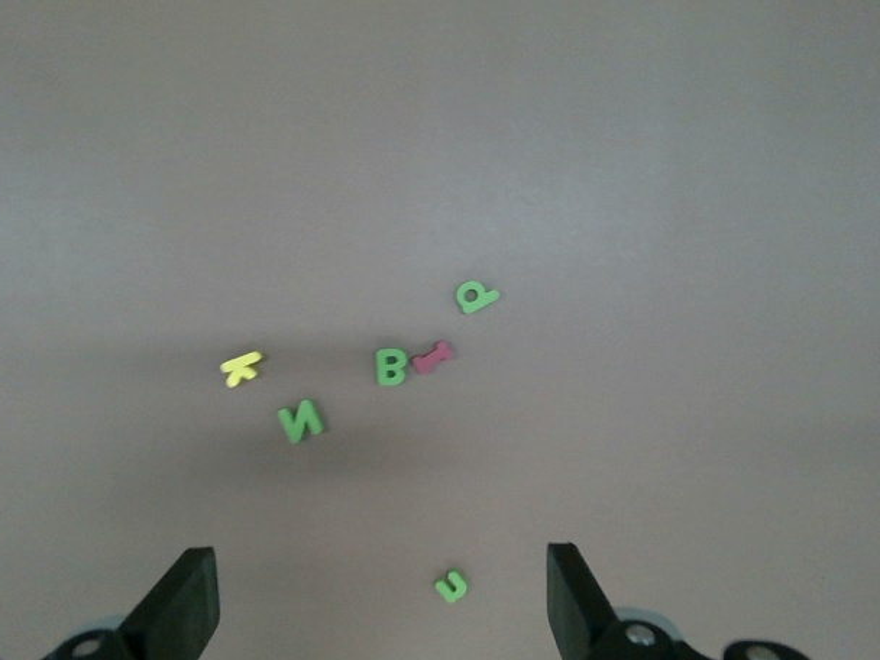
<question>How far away from the fingertips is the small green letter at x=390, y=358? Use inches.</question>
<answer>12.4 inches.</answer>
